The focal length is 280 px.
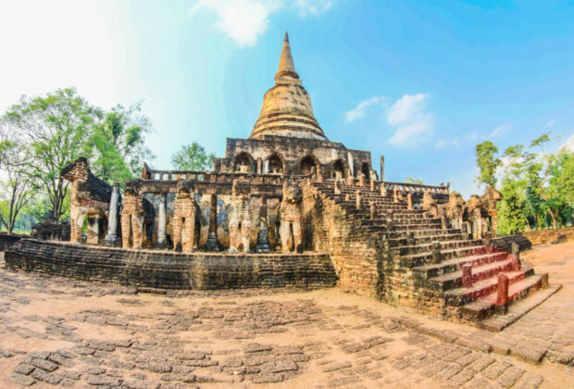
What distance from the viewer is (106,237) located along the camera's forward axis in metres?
11.1

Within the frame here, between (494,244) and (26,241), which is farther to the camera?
(494,244)

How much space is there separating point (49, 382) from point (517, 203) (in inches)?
1430

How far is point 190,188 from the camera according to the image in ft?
32.8

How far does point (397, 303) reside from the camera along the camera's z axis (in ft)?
22.7

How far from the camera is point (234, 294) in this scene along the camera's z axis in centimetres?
808

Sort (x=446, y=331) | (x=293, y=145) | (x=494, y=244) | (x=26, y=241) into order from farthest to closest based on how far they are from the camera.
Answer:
(x=293, y=145) > (x=494, y=244) > (x=26, y=241) > (x=446, y=331)

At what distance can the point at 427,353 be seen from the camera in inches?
179

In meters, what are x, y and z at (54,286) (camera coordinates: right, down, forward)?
(-6.60, 2.61, 8.01)

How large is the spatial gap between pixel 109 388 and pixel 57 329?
2498mm

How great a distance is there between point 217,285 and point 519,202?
108 feet

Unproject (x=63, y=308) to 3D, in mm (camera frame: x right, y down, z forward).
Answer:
(-4876, 2494, 6160)

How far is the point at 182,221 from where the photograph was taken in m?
9.96

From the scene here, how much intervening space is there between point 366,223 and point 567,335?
16.1ft

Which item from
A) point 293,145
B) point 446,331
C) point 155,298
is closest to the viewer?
point 446,331

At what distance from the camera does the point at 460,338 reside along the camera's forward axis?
4859mm

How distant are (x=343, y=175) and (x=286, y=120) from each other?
6.37 meters

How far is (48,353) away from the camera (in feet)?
13.1

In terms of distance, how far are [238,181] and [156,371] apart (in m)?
7.08

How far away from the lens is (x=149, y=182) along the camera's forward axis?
13023 millimetres

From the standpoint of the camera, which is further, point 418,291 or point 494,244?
point 494,244

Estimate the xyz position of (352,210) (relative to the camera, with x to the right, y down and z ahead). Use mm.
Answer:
(2212, 549, 9570)

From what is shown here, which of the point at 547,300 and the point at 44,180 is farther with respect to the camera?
the point at 44,180
